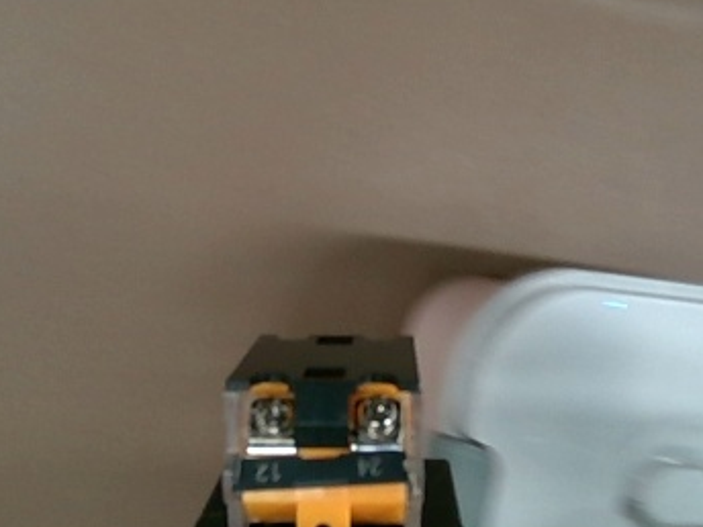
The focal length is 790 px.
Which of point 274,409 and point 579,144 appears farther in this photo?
point 579,144

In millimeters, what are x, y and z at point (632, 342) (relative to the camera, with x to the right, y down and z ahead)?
(142, 40, 395)

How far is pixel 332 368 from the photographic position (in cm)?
12.5

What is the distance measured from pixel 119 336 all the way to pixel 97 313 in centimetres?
1.9

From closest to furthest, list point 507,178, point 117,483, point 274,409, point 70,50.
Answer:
1. point 274,409
2. point 70,50
3. point 117,483
4. point 507,178

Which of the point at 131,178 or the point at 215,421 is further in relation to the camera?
the point at 215,421

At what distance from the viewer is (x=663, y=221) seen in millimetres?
565

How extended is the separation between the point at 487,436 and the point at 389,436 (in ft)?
0.903

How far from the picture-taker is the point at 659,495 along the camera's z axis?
16.28 inches

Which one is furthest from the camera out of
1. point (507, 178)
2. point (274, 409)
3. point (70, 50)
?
point (507, 178)

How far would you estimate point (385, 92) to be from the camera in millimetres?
500

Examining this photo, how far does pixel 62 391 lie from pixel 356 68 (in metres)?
0.263

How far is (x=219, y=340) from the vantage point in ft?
1.626

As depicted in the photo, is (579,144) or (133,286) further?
(579,144)

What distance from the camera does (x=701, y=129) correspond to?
563 mm

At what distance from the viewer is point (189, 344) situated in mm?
491

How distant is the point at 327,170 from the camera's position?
49.8cm

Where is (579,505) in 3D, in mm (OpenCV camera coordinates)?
(116, 123, 400)

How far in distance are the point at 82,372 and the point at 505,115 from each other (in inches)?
12.28

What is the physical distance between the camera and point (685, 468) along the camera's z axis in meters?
0.416

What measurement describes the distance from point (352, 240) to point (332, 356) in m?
0.378

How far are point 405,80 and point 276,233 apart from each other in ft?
0.418

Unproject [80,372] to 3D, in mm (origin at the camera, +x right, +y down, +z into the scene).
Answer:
(-160, 64, 478)
